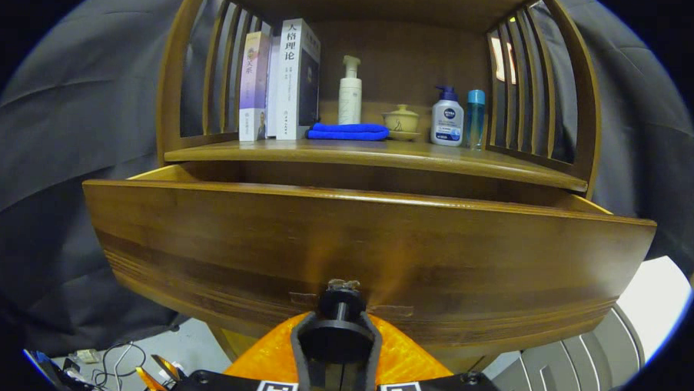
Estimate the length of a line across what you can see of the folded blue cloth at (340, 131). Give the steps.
True size ~ 13.6 cm
Edges: (307, 131), (389, 132)
Size in the image = sqrt((389 - 307)**2 + (132 - 131)**2) = 82 px
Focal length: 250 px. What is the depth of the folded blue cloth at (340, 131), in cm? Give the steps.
Distance from the camera = focal length * true size / size in the image = 250 * 13.6 / 82 = 41.5 cm
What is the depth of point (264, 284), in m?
0.145
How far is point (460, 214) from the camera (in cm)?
11.1
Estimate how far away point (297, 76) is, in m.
0.341
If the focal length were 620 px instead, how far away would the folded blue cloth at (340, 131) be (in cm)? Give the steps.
Distance from the camera = focal length * true size / size in the image = 620 * 13.6 / 82 = 102.8 cm
